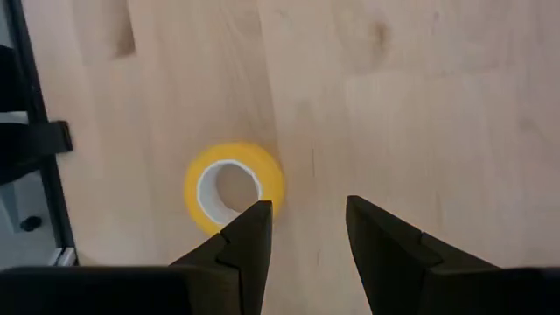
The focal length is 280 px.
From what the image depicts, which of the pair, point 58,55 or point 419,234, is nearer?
point 419,234

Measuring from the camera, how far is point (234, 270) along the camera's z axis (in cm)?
5.6

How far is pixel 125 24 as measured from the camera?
0.21 metres

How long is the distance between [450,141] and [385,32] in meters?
0.08

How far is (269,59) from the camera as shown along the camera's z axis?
7.53 inches

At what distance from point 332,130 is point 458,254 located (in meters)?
0.13

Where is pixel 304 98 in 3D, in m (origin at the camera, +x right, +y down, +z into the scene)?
(0.016, -0.040, 0.189)

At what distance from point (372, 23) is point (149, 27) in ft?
0.52

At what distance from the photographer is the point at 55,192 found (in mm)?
241

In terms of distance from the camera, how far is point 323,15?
181 millimetres

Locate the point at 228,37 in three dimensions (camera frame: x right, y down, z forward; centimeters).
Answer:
(-3.6, -8.5, 19.6)

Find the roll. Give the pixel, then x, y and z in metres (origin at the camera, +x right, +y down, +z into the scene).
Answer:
[234,185], at (-0.034, 0.020, 0.207)

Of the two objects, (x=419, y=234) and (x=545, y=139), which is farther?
(x=545, y=139)

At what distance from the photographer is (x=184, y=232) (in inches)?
8.66

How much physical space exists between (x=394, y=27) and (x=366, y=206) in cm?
13.3

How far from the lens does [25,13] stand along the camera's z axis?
229 millimetres

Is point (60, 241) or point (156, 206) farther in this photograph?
point (60, 241)

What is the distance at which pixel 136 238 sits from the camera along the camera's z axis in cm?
23.0
